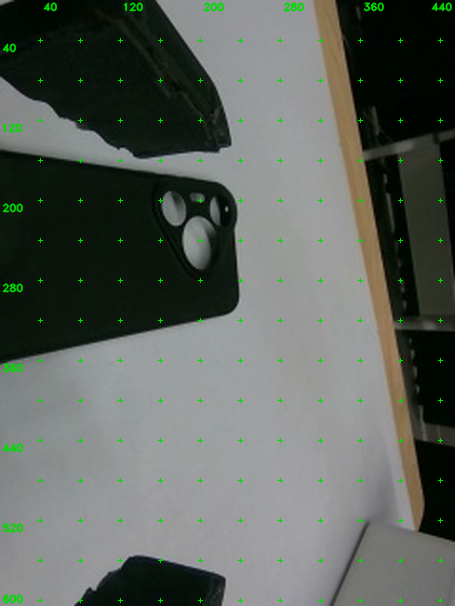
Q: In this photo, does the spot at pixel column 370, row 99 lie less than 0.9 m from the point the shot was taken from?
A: nope
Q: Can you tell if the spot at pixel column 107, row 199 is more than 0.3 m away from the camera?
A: nope
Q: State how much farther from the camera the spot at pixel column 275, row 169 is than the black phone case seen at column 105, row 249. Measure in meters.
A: about 0.119 m
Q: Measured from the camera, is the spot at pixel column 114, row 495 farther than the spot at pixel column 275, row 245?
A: nope
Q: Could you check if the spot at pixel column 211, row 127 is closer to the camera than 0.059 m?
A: nope
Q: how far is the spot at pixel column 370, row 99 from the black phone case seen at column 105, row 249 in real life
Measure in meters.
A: about 1.652 m
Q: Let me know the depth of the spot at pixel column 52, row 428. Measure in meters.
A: about 0.173 m
